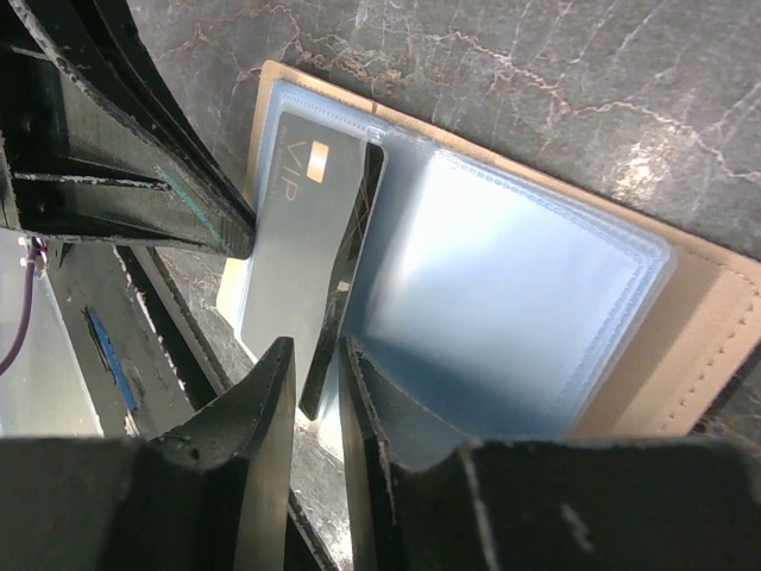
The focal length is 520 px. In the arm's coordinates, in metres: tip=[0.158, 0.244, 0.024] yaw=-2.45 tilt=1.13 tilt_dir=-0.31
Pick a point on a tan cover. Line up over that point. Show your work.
Tan cover: pixel (724, 297)
Going straight down, the gripper lands at: (357, 341)
Gap right in the image ≈ 0.092 m
Gap up in the image ≈ 0.016 m
Image right, in the arm's axes = (cos(yaw), sin(yaw)) = (cos(-2.45), sin(-2.45)) = (-0.770, -0.638)
Image up, in the arm's axes = (-sin(yaw), cos(yaw)) = (0.638, -0.770)
Move = gap right × image right + gap up × image up = 0.092 × (-0.770, -0.638) + 0.016 × (0.638, -0.770) = (-0.061, -0.071) m
Target = tip + move = (0.158, 0.244) + (-0.061, -0.071) = (0.097, 0.173) m
Length of the move = √((-0.061)² + (-0.071)²) = 0.094 m
Lined up before moving (within 0.02 m)? 0.094 ≥ 0.02, so no
